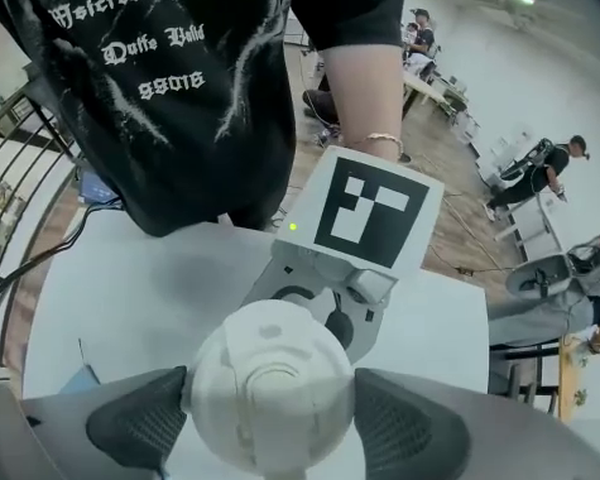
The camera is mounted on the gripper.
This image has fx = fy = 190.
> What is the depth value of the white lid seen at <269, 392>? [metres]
0.056 m
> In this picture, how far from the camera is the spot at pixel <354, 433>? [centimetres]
20.1 cm
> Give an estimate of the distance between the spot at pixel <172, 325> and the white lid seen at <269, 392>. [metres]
0.250 m
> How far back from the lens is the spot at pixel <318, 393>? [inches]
2.4 in
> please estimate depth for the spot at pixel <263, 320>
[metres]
0.073 m
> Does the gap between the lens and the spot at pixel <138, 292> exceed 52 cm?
No
